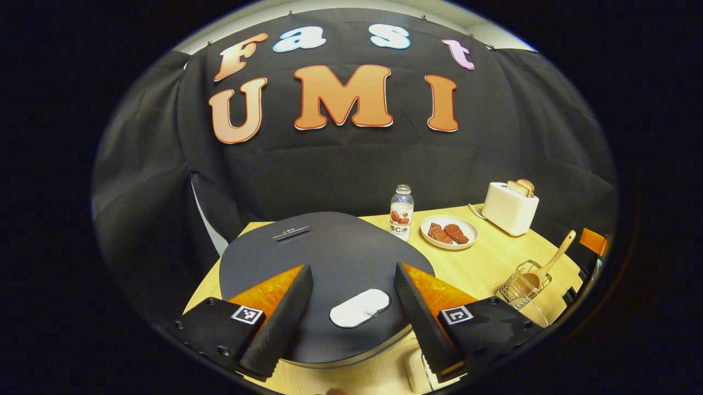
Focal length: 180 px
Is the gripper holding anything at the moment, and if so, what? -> No, there is nothing held between the gripper's jaws.
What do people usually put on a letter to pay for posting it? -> A postage stamp
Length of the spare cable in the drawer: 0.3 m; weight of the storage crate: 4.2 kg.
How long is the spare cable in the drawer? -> The spare cable in the drawer is 0.3 m long.
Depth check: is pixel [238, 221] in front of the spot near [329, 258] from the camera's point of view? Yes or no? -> No.
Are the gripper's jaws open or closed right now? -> Open
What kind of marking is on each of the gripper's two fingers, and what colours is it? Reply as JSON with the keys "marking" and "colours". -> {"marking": "square fiducial tag", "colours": ["black", "white"]}
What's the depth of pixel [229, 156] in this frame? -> It's roughly 0.630 metres from the lens.
